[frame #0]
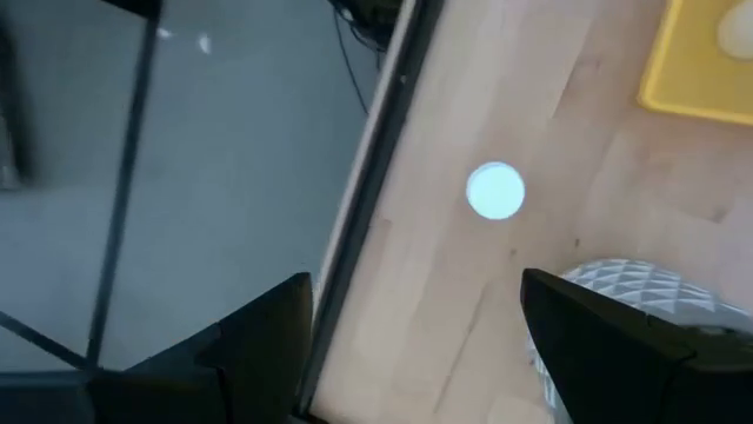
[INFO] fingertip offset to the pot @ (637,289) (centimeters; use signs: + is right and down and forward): 13.7, 5.8, 9.3
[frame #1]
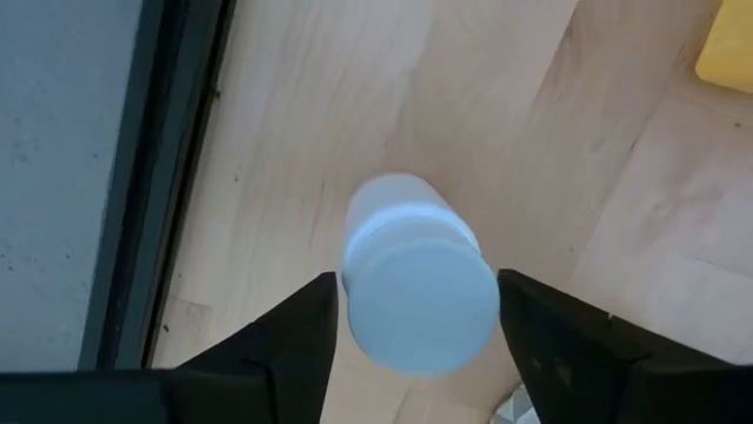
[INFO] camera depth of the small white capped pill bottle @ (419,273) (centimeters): 8.3
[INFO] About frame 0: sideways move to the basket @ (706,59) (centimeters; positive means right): 22.0
